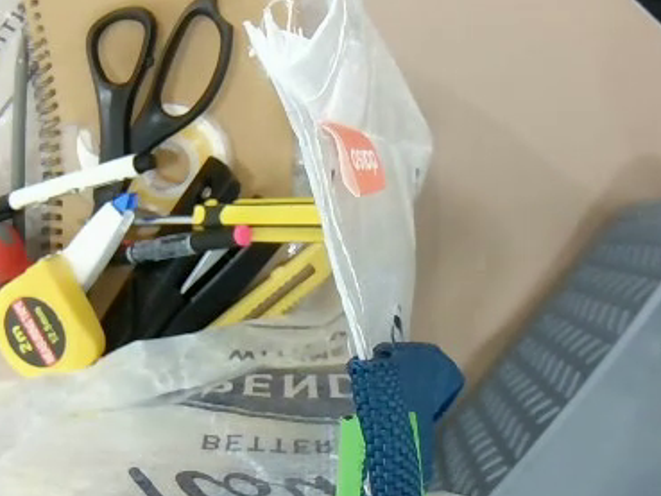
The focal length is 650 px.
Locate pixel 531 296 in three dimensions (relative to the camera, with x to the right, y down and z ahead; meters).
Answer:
(0.117, 0.027, 0.369)

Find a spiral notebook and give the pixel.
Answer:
[70,22]

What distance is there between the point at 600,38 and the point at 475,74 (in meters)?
0.087

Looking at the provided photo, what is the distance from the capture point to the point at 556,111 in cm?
37.4

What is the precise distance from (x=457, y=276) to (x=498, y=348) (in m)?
0.048

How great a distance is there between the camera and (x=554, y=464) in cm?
36.1

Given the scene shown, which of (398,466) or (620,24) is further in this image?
(620,24)

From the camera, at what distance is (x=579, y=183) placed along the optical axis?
14.60 inches

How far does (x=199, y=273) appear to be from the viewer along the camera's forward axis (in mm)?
254

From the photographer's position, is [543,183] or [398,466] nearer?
[398,466]

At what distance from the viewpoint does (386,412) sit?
0.372 feet

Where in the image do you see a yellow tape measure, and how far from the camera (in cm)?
(43, 323), 24.1 cm

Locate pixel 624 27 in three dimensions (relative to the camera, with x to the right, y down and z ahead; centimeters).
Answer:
(18.5, -14.3, 37.1)

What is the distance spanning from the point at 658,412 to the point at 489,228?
0.510 feet

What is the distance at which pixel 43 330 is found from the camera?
0.794 ft

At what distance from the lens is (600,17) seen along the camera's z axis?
373 millimetres

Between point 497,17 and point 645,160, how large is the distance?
0.126 m

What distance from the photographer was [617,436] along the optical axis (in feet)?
1.180
